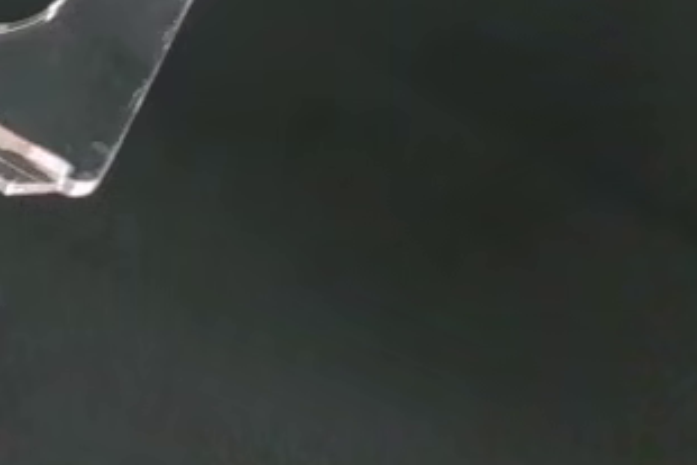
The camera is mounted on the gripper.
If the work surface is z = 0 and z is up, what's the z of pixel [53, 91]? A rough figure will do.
0.19 metres.

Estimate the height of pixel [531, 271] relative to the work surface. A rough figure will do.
0.00 metres.

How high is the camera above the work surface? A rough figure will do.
0.36 metres.

